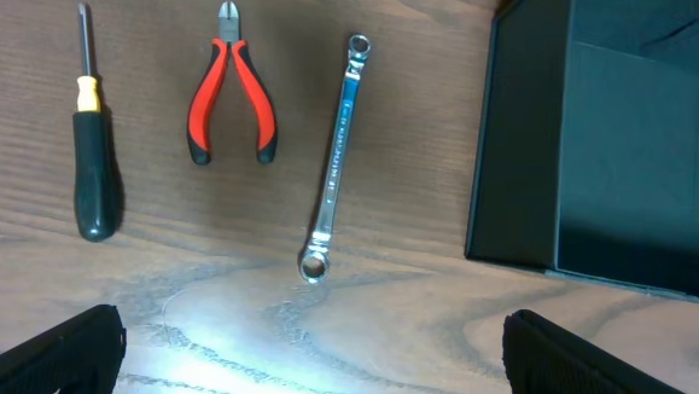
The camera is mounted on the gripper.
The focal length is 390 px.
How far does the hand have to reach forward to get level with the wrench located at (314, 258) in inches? Roughly 5.3 inches
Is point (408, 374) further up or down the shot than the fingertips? Down
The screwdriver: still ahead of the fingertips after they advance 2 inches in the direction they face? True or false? True
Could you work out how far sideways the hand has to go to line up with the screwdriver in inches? Left: 4.9 inches
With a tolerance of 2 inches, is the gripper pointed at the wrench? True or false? False
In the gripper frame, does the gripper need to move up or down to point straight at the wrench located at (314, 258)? Down
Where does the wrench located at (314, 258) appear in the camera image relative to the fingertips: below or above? Above
